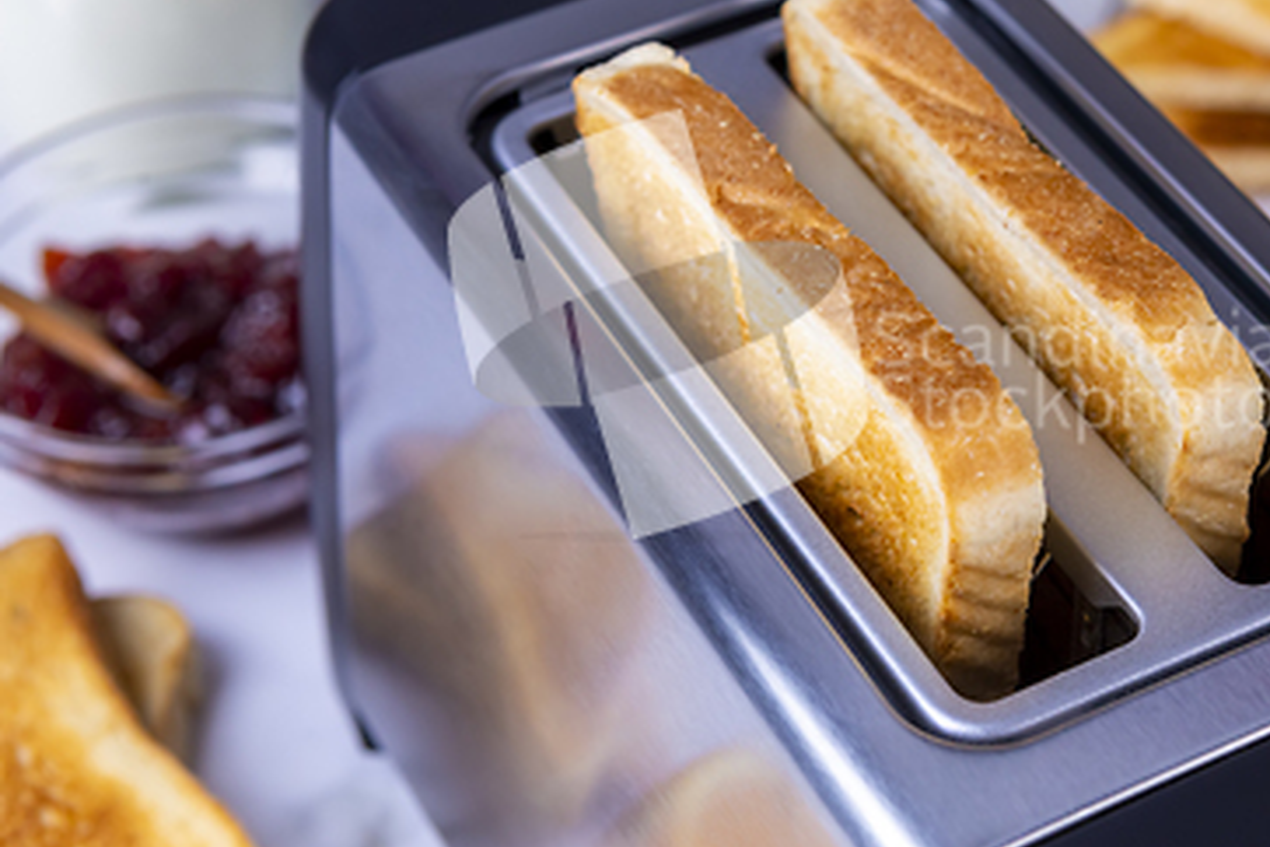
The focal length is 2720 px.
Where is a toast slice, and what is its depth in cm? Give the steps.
Position in the image: (883, 362)
Edge pixels: (610, 68), (1016, 677)
Size in the image = √((1016 − 610)² + (677 − 68)²) = 732 px
Real size ≈ 10.0 cm
Depth = focal length × real size ÷ size in the image = 2720 × 10.0 ÷ 732 = 37.2 cm
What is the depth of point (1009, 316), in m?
0.398
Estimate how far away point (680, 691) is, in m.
0.371
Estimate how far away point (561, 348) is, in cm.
38.3
